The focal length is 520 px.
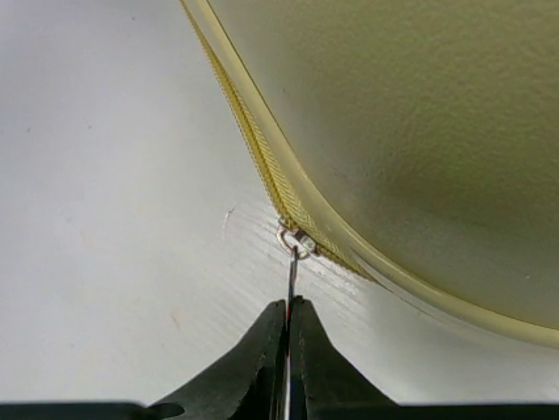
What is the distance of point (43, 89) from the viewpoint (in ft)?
1.240

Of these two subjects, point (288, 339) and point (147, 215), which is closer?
point (288, 339)

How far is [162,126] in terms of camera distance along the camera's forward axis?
12.97 inches

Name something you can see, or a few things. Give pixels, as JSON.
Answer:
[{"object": "shell", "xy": [476, 85]}]

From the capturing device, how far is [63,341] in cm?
29.9

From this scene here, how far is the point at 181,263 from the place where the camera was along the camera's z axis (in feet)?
0.952

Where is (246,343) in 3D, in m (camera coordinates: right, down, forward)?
(-0.007, 0.028, 0.110)

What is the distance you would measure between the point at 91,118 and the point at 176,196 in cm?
9.4

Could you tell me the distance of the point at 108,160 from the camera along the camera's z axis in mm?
335

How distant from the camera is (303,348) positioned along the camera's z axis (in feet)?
0.340

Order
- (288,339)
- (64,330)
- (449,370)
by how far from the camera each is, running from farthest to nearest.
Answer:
(64,330) > (449,370) > (288,339)

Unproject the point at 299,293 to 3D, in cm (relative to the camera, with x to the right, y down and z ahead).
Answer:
(1.0, 4.2, 26.0)

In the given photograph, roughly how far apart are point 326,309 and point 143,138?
16.2cm

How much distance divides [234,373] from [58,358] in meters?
0.242

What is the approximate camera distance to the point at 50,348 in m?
0.301

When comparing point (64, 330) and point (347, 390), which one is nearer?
point (347, 390)

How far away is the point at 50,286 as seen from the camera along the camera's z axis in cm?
31.7

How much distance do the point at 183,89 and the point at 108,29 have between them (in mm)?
90
